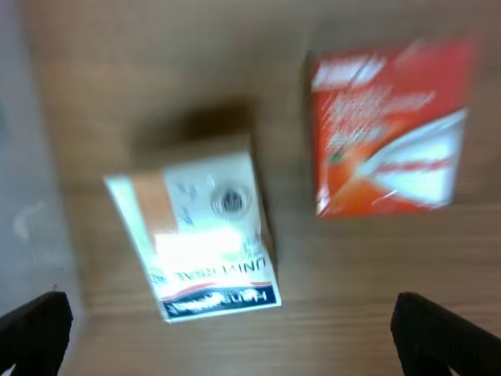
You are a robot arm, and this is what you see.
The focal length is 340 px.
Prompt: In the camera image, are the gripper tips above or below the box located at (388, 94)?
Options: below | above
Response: below

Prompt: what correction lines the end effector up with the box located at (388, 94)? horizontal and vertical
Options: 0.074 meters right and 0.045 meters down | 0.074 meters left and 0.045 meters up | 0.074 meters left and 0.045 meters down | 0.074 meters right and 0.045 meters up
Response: 0.074 meters right and 0.045 meters up

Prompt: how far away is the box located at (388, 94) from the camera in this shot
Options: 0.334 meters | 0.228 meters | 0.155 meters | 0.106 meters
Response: 0.155 meters

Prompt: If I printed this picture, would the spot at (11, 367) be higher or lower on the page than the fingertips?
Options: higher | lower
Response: lower

